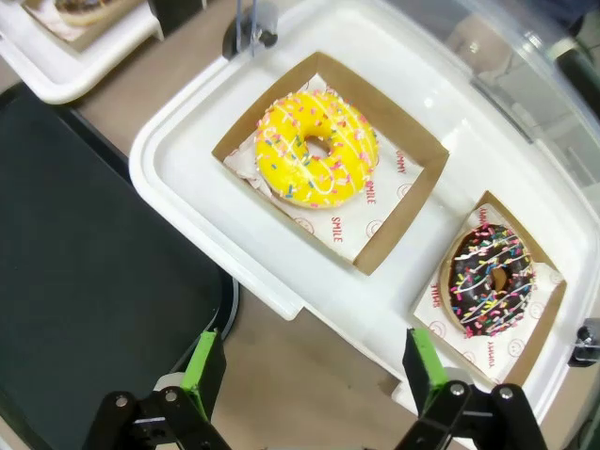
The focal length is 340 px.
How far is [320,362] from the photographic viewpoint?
0.246 m

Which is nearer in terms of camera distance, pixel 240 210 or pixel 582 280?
pixel 240 210

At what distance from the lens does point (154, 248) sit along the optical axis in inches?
9.65

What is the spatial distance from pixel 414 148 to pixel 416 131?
0.049 ft

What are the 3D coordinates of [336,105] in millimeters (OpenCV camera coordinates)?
(27, -90, 243)

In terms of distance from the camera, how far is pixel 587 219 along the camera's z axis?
11.93 inches

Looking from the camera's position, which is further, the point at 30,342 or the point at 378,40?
the point at 378,40

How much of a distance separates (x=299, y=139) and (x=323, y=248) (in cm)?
8.2

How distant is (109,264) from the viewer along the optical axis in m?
0.238

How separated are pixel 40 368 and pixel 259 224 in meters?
0.233

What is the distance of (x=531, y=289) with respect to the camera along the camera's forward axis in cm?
23.7

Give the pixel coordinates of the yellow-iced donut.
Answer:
(316,149)

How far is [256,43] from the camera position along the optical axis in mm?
250

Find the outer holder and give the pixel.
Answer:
(547, 314)

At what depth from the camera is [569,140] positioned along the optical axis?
26.4 cm

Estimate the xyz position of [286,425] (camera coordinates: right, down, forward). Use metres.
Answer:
(-0.010, 0.156, 0.233)

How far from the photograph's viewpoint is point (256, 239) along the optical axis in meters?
0.249

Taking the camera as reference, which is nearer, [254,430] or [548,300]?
[254,430]

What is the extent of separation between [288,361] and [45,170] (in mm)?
268
